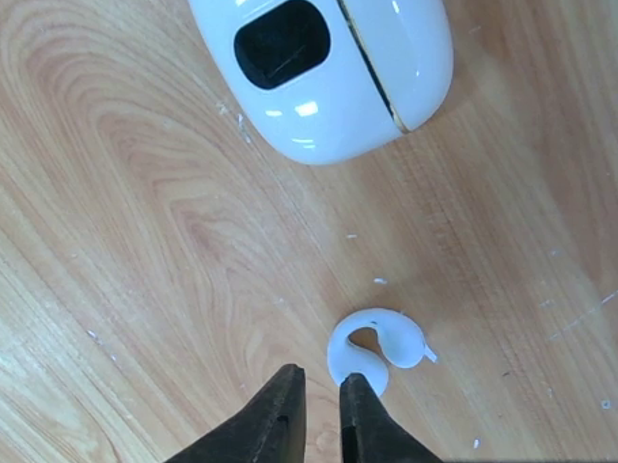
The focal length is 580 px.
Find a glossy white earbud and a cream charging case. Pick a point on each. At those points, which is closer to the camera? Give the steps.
Glossy white earbud: at (404, 348), depth ~ 16.6 cm
Cream charging case: at (332, 53), depth ~ 10.7 cm
Compare the depths: 10.7 < 16.6
Closer: cream charging case
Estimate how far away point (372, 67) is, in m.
0.108
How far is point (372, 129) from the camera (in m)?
0.117
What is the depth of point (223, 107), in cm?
13.9
